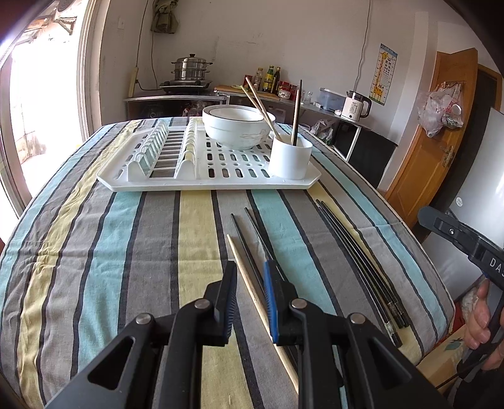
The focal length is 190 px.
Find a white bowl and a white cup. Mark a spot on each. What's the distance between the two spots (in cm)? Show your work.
White bowl: at (237, 126), depth ≈ 32.0 cm
White cup: at (289, 161), depth ≈ 29.4 cm
Gap in the image plane ≈ 11.2 cm
Depth gap = 32.0 - 29.4 = 2.6 cm
Total distance = √(gap in the image plane² + depth gap²) = √(11.2² + 2.6²) = 11.5 cm
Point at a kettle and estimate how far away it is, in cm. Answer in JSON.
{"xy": [354, 103], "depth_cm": 106.7}
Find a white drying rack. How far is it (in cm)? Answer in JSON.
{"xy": [161, 158], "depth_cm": 32.2}
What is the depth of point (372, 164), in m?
1.650
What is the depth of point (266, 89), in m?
1.353
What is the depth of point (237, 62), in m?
1.226
